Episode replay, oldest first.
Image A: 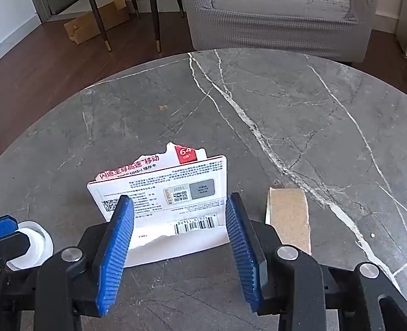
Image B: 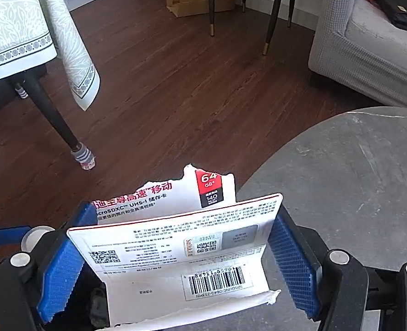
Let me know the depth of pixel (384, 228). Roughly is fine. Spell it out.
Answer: one hundred seventy-eight millimetres
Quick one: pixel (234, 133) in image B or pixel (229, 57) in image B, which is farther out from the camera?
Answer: pixel (229, 57) in image B
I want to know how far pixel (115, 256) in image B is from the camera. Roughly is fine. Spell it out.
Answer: one hundred three millimetres
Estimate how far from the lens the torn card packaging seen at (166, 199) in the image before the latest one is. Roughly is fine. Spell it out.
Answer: one hundred fifty-nine millimetres
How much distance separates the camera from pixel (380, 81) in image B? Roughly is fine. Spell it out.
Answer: eight hundred twenty-eight millimetres
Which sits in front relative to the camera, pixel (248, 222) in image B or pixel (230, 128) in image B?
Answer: pixel (248, 222) in image B
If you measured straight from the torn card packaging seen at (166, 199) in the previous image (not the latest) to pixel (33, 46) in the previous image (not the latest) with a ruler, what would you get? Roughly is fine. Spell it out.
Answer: two thousand eight millimetres
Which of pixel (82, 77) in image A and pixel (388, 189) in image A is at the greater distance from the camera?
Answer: pixel (82, 77) in image A
